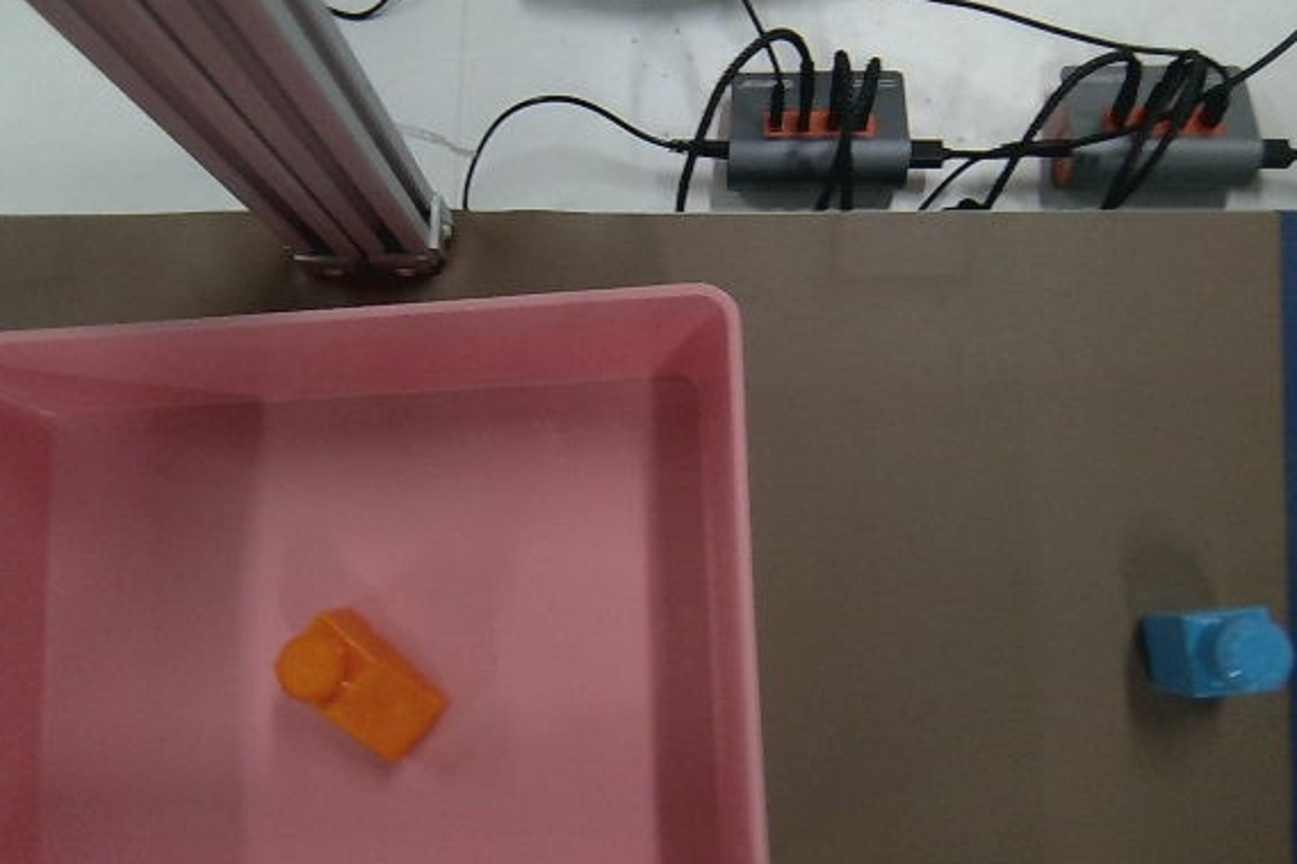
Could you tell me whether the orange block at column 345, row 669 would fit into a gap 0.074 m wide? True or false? True
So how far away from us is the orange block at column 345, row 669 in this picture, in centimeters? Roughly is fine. 42 cm
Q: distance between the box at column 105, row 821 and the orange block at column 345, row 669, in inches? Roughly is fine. 6 in
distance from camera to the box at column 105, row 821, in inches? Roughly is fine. 18 in
